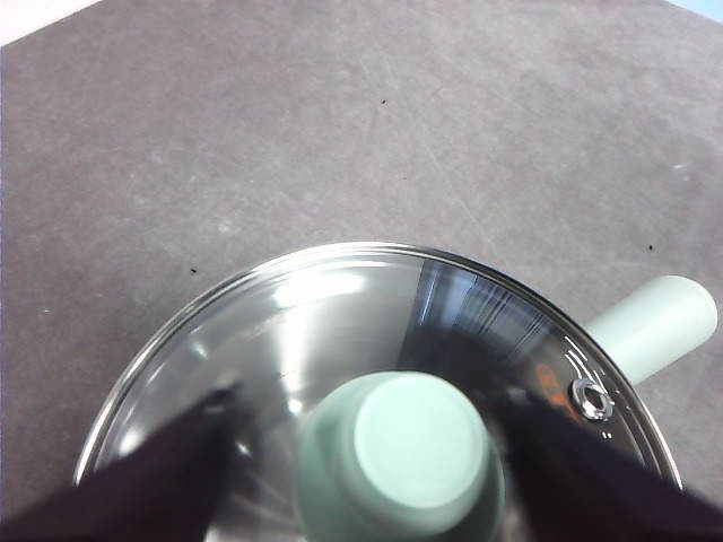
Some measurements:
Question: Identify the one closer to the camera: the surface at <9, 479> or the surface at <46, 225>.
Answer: The surface at <9, 479>.

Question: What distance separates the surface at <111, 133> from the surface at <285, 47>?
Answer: 17.5 cm.

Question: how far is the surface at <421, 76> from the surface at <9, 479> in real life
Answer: 41.9 cm.

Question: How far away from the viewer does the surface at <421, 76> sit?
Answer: 46.8 cm.

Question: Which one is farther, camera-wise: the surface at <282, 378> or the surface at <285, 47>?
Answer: The surface at <285, 47>.

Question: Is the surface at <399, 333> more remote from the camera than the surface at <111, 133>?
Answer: Nope.

